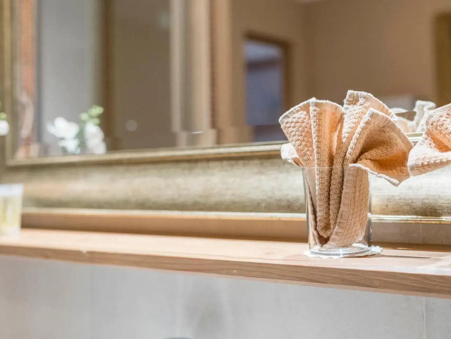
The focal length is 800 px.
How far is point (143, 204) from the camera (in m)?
1.117
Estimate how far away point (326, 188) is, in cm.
81.4
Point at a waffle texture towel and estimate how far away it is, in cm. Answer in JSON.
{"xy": [343, 160], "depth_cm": 80.6}
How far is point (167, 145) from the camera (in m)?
1.085
